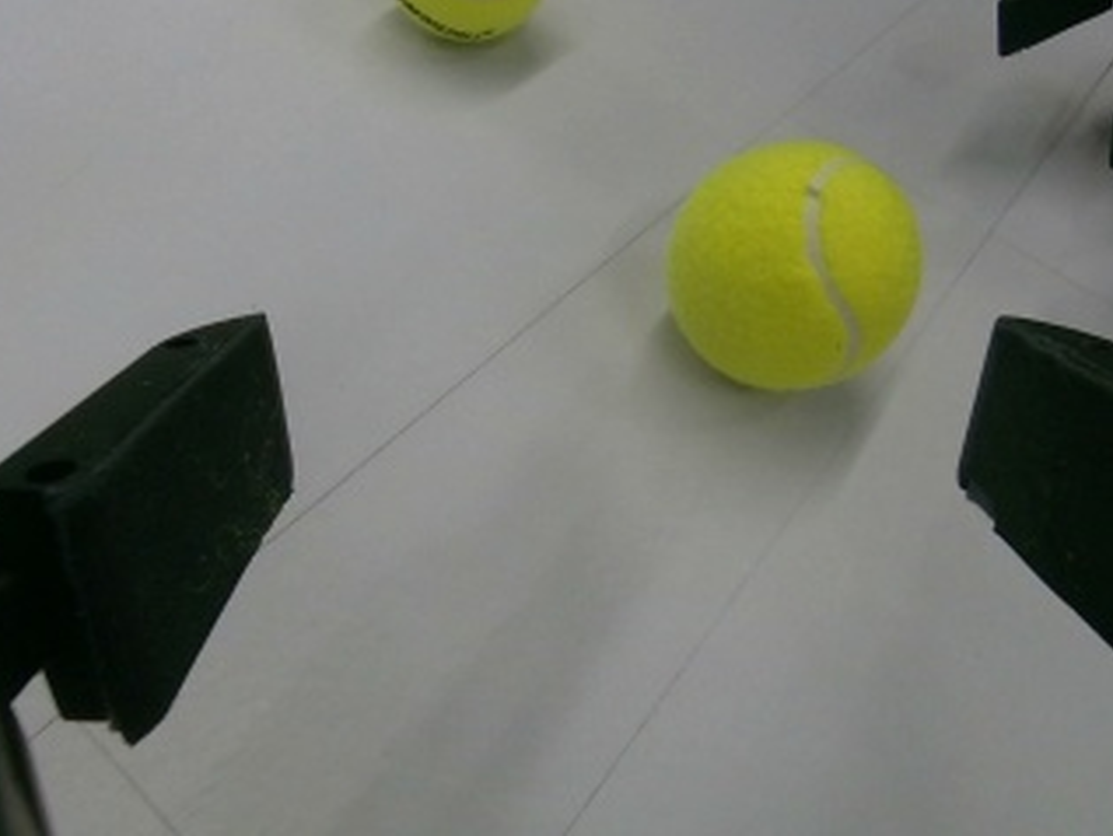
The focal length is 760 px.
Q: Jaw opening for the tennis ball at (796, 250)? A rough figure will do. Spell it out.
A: six centimetres
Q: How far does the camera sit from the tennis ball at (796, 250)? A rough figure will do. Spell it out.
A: eighteen centimetres
